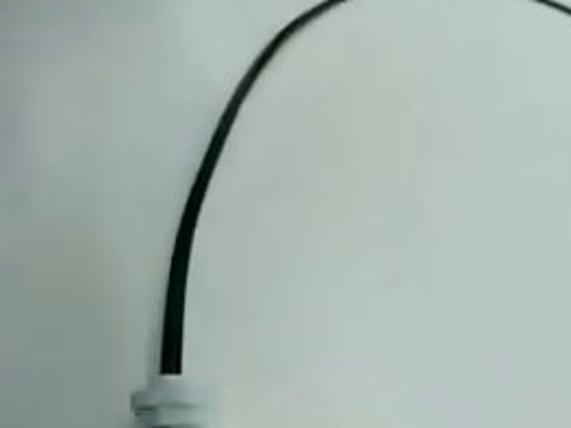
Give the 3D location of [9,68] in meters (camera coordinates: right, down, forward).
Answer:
(-0.173, -0.099, 0.249)

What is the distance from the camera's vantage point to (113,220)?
0.614ft

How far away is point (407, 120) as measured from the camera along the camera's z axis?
23.3 cm

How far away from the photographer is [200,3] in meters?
0.291

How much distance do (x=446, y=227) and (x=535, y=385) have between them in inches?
3.10

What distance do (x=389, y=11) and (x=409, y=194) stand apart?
0.159m

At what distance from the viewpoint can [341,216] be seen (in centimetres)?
19.6

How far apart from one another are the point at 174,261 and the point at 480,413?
133 mm

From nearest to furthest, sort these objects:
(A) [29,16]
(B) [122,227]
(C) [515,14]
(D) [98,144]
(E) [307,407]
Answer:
(E) [307,407]
(B) [122,227]
(D) [98,144]
(A) [29,16]
(C) [515,14]

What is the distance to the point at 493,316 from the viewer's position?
17.4 cm

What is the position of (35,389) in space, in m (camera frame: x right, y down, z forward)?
(-0.089, 0.066, 0.142)

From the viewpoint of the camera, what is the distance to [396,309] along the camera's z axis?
0.568ft

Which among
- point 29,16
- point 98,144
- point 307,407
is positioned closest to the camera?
point 307,407

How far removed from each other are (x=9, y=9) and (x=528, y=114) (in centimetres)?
38.3

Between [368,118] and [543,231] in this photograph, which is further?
[368,118]

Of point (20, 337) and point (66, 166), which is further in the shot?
point (66, 166)

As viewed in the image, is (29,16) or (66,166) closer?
(66,166)

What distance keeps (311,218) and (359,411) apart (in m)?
0.081

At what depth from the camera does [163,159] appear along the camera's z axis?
208 millimetres

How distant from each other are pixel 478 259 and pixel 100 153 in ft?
0.597

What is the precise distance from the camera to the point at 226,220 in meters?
0.191

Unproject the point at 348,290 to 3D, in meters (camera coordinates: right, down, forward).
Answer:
(0.025, 0.029, 0.177)

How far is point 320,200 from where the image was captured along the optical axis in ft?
0.654
